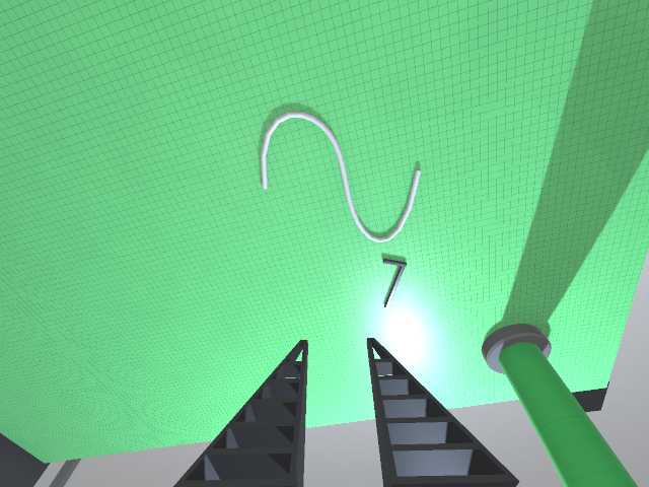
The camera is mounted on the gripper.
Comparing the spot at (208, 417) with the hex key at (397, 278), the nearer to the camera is the hex key at (397, 278).
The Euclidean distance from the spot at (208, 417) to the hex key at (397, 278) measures 46 cm.
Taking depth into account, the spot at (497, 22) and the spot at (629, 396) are 275 cm apart.
